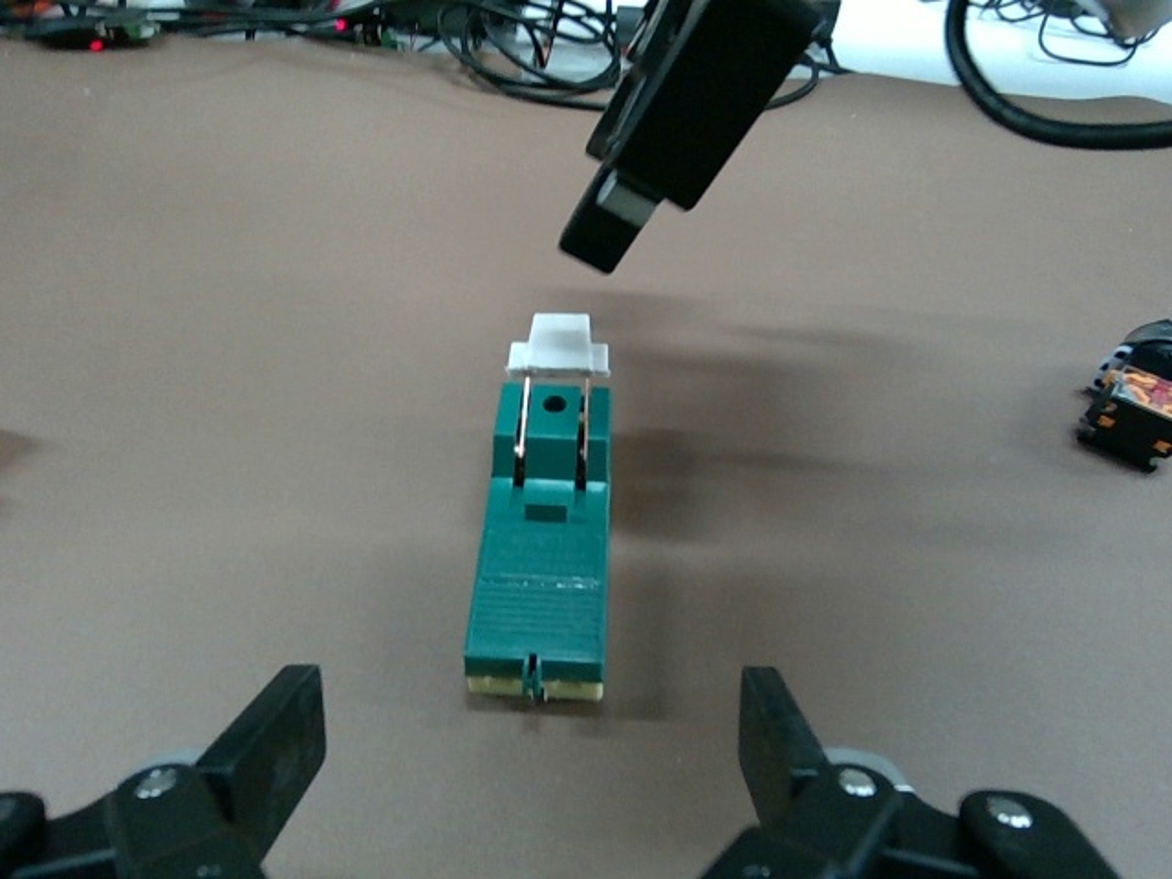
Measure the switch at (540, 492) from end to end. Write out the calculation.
Actual size ~ 14.4 cm
Edges: (533, 702), (547, 314)
Size in the image = sqrt((547 - 533)**2 + (702 - 314)**2) = 388 px
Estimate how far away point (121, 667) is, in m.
0.237
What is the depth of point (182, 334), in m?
0.348
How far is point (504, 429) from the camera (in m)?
0.251
